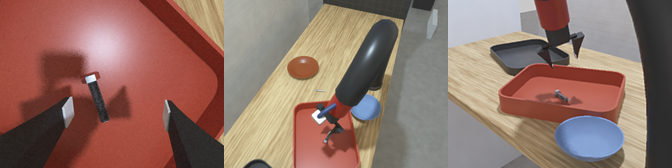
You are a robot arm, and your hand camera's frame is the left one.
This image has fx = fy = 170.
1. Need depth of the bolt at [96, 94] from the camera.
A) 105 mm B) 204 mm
B
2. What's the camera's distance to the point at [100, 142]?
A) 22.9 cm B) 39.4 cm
A
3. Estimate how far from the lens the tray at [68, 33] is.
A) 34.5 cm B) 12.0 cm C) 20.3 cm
C
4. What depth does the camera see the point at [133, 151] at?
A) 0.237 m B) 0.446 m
A
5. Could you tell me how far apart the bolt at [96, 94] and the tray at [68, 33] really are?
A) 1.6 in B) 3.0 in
B
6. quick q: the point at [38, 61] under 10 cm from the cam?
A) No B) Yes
A
